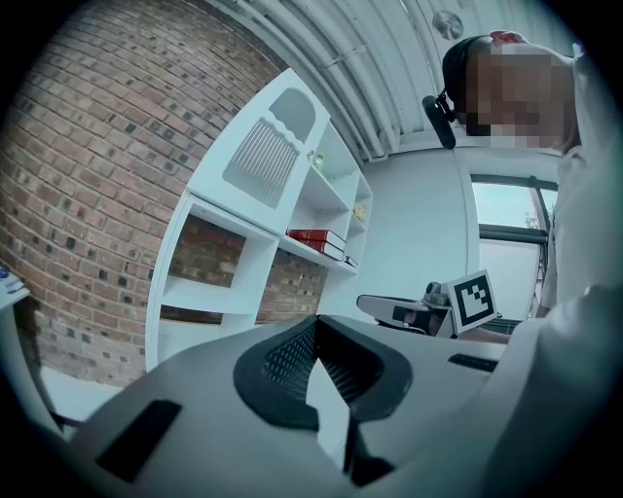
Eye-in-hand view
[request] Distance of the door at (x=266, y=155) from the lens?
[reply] 38.8cm.
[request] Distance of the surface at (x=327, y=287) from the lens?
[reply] 109.4cm.
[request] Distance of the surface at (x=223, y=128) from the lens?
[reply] 51.1cm.
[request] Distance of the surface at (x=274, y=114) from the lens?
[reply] 37.7cm.
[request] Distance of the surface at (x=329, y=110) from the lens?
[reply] 104.2cm.
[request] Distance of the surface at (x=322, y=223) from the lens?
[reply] 89.3cm.
